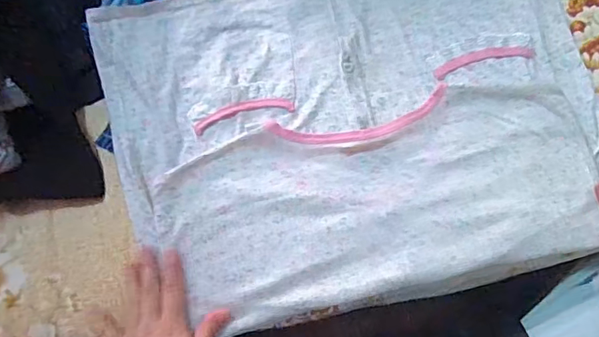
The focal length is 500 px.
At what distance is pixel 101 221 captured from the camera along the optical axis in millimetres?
563

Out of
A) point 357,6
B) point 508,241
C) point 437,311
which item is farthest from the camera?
point 437,311

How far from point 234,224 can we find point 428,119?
0.23m

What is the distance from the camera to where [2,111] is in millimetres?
550

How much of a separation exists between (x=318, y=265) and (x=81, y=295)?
0.24m

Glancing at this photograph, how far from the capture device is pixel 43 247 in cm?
56.6

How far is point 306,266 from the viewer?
51.8 cm

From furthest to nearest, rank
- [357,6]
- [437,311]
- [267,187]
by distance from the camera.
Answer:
[437,311]
[357,6]
[267,187]

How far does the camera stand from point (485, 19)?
560mm

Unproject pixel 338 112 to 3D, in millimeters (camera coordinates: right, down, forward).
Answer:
(45, -62, 552)

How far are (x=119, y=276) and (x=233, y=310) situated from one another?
12.2cm

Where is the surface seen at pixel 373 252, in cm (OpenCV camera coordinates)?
(7.7, 8.6, 50.3)

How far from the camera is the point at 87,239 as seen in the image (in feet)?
1.84

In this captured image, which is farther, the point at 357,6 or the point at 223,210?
the point at 357,6

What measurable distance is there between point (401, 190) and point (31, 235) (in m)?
0.39

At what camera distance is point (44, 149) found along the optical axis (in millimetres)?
576

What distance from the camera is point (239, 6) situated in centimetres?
61.2

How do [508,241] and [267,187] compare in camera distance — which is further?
[267,187]

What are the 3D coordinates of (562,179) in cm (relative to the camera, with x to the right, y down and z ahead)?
(27.8, 1.2, 49.6)

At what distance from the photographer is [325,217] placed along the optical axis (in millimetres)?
520

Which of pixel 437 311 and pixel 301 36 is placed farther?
pixel 437 311

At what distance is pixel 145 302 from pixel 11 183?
0.641 ft

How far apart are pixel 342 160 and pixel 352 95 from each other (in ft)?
0.26
